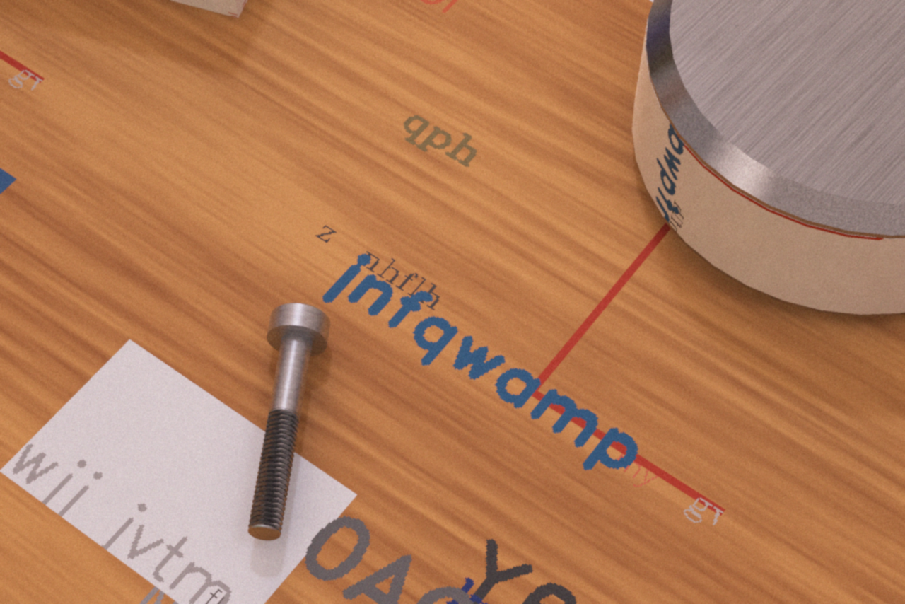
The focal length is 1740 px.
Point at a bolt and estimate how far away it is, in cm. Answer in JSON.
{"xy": [295, 349], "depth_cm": 32.1}
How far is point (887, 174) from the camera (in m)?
0.311
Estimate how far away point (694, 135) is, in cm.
31.9
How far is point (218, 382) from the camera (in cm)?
32.6
